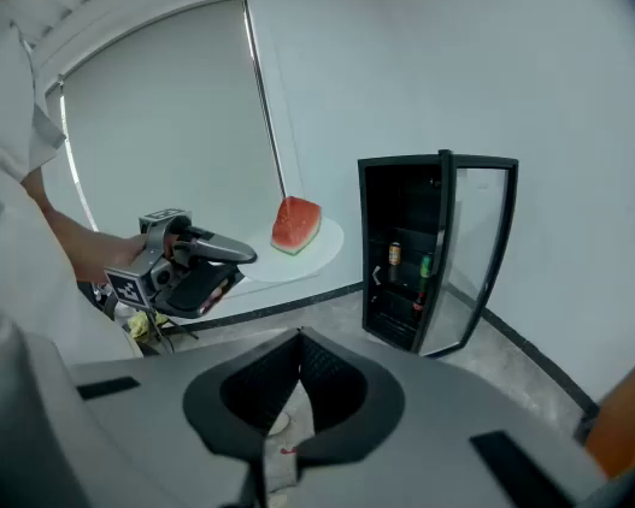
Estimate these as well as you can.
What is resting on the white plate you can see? A slice of watermelon
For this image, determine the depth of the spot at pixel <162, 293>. 167 mm
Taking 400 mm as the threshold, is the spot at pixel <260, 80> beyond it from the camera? Yes
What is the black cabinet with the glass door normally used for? Keeping drinks and food cold
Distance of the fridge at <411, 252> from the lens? 975 mm
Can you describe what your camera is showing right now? A person in white, at the left, is using a hand-held gripper to hold a white plate with a slice of watermelon on it. To the right, a small black fridge stands against a pale wall with its glass door open and a few drinks inside. Dark gripper parts and a grey surface fill the bottom of the view.
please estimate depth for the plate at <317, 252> 213 mm
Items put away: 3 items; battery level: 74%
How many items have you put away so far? 3 items
